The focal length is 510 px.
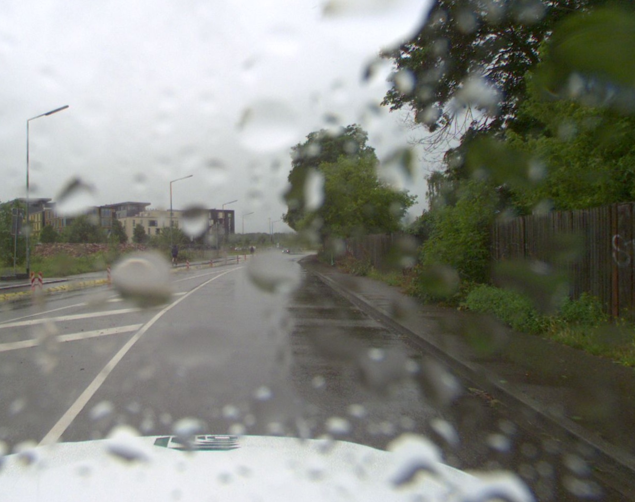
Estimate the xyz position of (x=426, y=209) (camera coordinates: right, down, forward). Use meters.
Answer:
(3.10, -1.28, 17.15)

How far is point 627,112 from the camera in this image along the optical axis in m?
11.5

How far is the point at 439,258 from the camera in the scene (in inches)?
556

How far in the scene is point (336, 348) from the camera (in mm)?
8176

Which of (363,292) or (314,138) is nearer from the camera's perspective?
(363,292)

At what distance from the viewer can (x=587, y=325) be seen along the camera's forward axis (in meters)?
8.55

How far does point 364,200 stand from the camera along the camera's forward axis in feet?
126

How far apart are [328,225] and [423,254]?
1037 inches

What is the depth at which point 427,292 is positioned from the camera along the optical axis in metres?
14.0

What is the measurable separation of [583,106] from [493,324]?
185 inches

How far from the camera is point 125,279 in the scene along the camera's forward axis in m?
23.6

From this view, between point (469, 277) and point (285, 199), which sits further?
point (285, 199)

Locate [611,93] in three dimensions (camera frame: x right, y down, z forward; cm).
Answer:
(528, -295, 1134)

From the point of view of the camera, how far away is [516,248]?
39.5 ft

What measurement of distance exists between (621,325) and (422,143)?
59.6 feet

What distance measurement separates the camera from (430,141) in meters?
25.7

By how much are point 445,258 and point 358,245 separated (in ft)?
60.8

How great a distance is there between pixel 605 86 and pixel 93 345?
10613 millimetres

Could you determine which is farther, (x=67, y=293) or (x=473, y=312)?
(x=67, y=293)

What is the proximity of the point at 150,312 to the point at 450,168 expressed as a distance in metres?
18.2

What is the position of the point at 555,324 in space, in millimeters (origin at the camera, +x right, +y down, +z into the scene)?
(3503, 1123, 9187)

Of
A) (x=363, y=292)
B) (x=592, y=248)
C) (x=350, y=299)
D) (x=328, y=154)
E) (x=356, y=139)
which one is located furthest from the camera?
(x=356, y=139)

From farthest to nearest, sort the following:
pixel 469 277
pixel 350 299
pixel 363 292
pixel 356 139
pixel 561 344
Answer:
pixel 356 139 → pixel 363 292 → pixel 350 299 → pixel 469 277 → pixel 561 344
